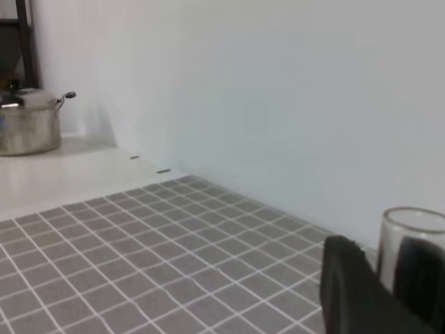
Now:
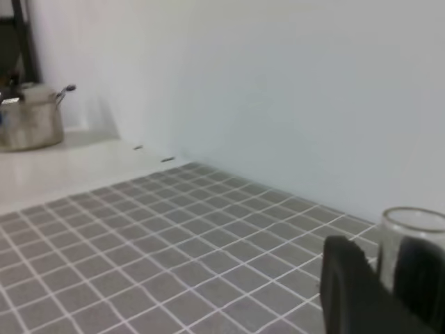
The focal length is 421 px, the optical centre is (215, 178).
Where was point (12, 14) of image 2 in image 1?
[16, 17]
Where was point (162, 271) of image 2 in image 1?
[155, 287]
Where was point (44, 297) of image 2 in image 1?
[38, 310]
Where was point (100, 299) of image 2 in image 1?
[92, 314]
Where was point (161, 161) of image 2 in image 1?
[157, 172]
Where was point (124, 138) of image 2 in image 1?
[121, 147]
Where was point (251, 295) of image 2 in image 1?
[242, 315]
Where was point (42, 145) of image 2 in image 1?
[39, 150]
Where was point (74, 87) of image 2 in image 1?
[74, 94]
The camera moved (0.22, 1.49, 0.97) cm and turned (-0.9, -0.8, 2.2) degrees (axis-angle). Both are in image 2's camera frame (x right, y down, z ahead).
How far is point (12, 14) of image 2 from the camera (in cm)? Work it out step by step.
In image 1: (16, 17)
Lens distortion: small
Corrected for the turn = (16, 17) rotated by (0.9, 0.8, -2.2) degrees = (16, 18)
Parallax in x = 16 − 12 = 4 px, too small to triangulate
Depth by eye ≈ 151.2 cm
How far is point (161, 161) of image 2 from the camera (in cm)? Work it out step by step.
In image 1: (157, 172)
Lens distortion: small
Corrected for the turn = (157, 172) rotated by (0.9, 0.8, -2.2) degrees = (163, 168)
Parallax in y = 168 − 161 = 7 px, too small to triangulate
Depth by eye ≈ 94.4 cm
